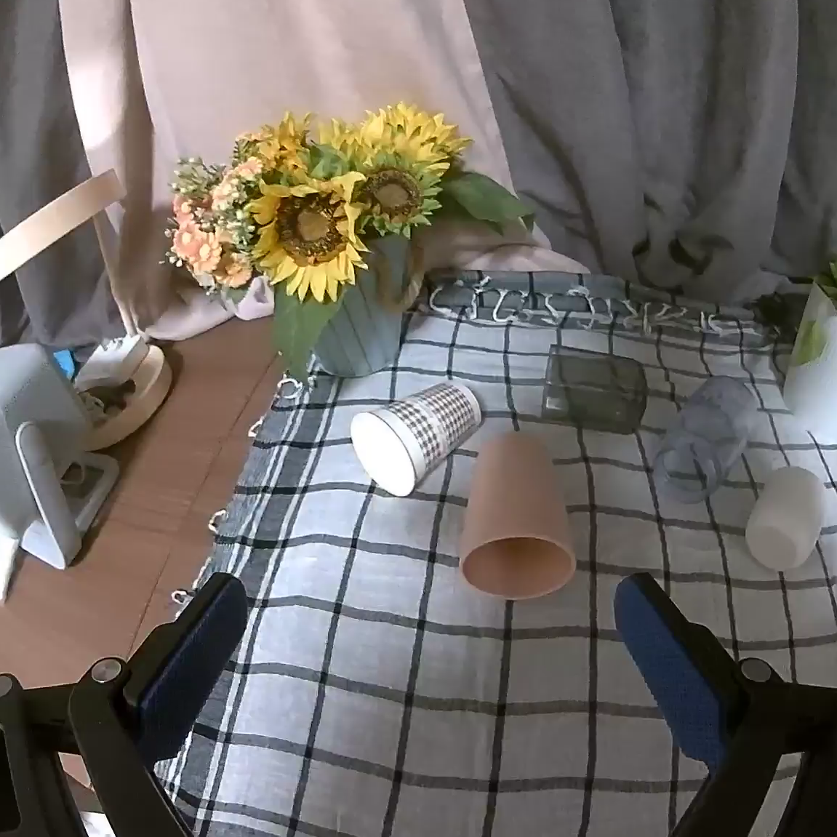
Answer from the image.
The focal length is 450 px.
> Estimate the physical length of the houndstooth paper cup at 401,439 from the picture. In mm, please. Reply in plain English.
The estimated length of the houndstooth paper cup at 401,439 is 108 mm.
